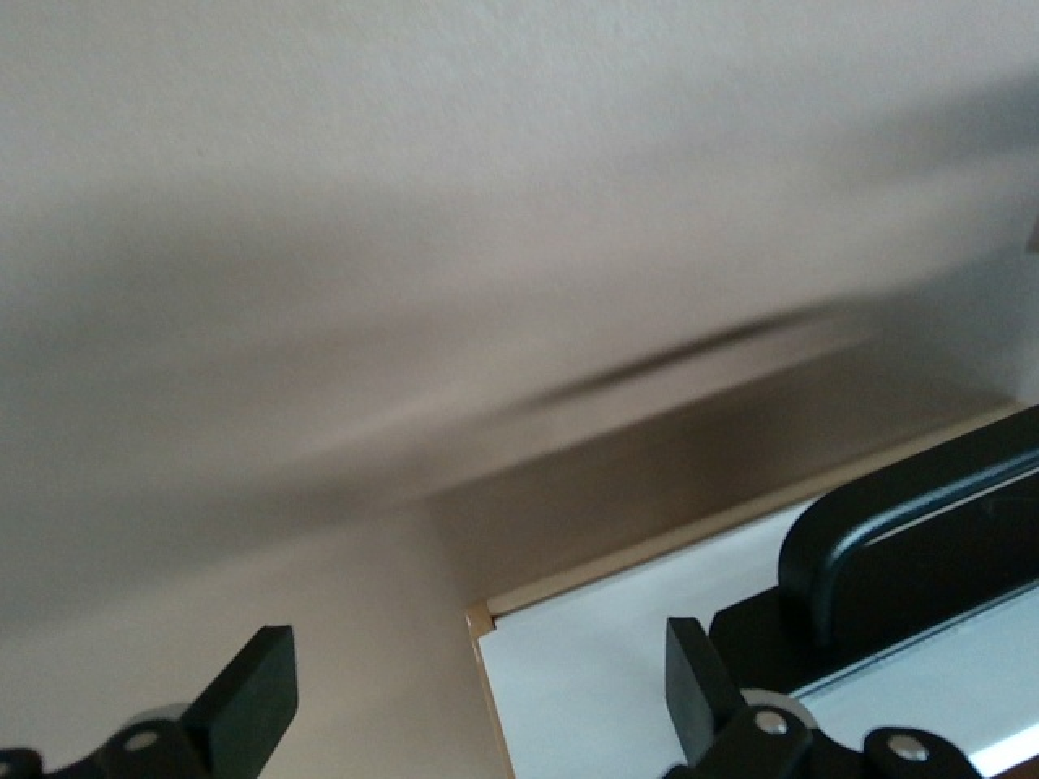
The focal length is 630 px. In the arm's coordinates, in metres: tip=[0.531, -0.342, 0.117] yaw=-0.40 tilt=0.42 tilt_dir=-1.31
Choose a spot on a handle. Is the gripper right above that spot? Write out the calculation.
Handle: at (947, 474)
Where the gripper would land: (425, 432)
Offset right in the image ≈ 0.147 m
Offset up in the image ≈ 0.023 m, ignoring height (the point only appears below the landing spot because of the viewpoint)
Image right, in the arm's axes = (cos(yaw), sin(yaw)) = (cos(-0.40), sin(-0.40)) = (0.921, -0.389)
Image up, in the arm's axes = (-sin(yaw), cos(yaw)) = (0.389, 0.921)
Move = offset right × image right + offset up × image up = 0.147 × (0.921, -0.389) + 0.023 × (0.389, 0.921) = (0.144, -0.036) m
Target = tip + move = (0.531, -0.342) + (0.144, -0.036) = (0.675, -0.378) m
Distance to move = √(0.144² + (-0.036)²) = 0.148 m
Lined up (within 0.02 m)? 0.148 ≥ 0.02, so no
